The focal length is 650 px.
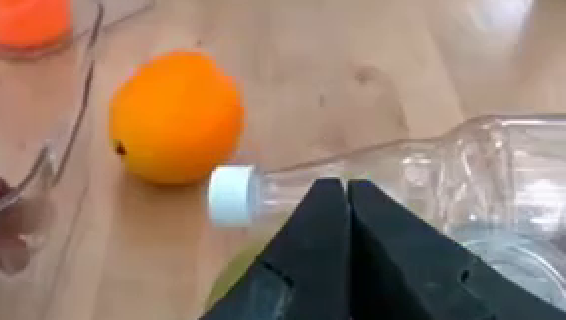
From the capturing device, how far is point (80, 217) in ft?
1.167

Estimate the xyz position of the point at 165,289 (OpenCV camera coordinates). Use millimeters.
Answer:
(-58, 64, 330)

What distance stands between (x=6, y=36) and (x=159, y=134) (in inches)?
7.10

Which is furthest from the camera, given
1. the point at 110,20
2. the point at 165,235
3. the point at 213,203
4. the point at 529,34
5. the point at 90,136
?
the point at 529,34

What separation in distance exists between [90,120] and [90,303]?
0.140 m

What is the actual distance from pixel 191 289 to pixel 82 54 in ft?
0.723

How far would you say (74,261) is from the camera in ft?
1.097

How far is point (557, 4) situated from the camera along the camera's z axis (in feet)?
2.091

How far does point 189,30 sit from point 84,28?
0.082 metres

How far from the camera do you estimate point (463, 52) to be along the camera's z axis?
0.541m

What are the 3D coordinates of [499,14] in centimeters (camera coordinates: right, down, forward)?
(20.6, -13.8, 60.1)

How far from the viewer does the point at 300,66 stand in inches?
19.44

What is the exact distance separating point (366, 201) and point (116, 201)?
0.291m

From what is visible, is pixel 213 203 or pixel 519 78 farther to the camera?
pixel 519 78

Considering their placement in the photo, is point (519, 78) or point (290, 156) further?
point (519, 78)

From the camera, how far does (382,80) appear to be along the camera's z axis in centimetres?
49.4

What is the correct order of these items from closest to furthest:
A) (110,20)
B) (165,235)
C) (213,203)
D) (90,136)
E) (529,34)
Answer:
(213,203) → (165,235) → (90,136) → (110,20) → (529,34)

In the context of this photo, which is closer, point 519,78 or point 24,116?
point 24,116

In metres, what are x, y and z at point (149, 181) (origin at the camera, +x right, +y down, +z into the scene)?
(-0.078, 0.012, 0.383)

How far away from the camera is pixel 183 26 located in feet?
1.686

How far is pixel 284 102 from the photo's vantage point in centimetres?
45.6

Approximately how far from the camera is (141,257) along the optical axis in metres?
0.342

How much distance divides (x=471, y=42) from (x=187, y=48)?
0.811 feet
